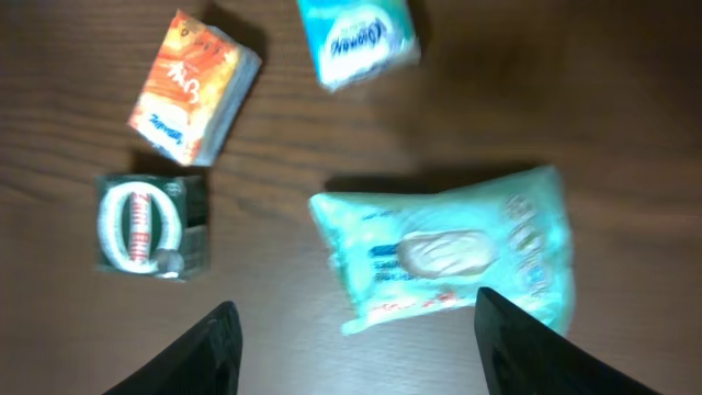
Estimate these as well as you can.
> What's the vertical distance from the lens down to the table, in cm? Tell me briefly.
The camera is at 20.4 cm.
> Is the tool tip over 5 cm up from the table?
yes
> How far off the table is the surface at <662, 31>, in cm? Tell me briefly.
It's 0.0 cm up.
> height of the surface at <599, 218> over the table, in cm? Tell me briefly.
Its height is 0.0 cm.
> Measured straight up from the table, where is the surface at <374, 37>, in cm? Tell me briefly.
It's 3.5 cm up.
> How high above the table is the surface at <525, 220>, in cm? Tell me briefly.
It's 2.8 cm up.
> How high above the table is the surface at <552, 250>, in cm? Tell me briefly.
It's 2.6 cm up.
